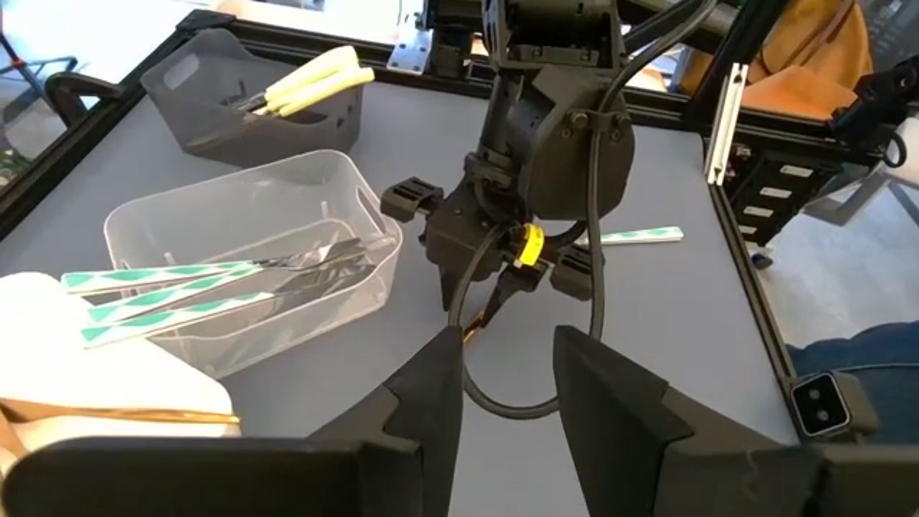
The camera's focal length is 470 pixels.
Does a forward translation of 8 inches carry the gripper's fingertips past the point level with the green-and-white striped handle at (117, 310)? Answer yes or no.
Yes.
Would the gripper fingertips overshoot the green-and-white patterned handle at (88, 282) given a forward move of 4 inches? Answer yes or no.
No.
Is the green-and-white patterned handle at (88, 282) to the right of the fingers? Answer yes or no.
No.
